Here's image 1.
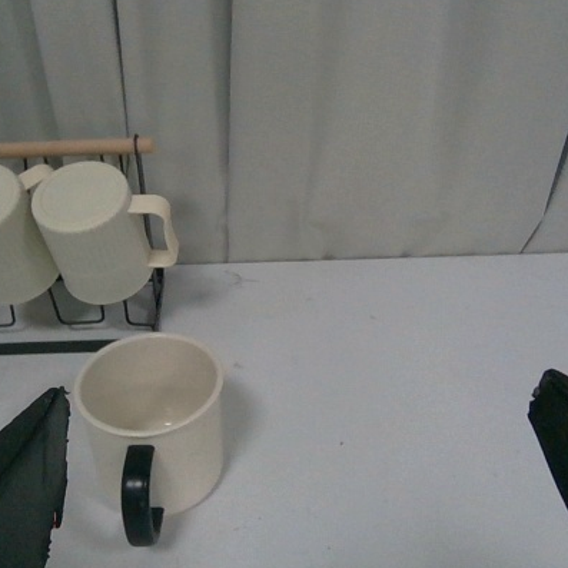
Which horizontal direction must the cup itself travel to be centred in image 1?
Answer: Right.
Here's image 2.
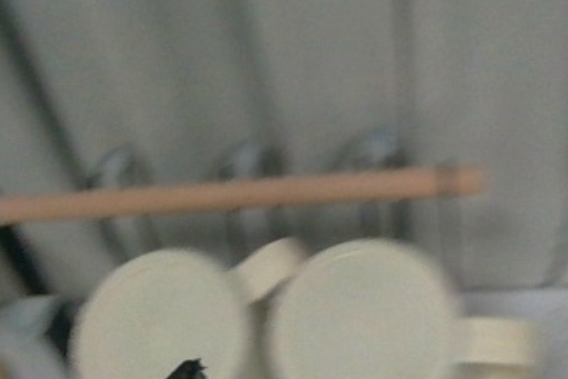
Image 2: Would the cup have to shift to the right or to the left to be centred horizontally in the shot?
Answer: Left.
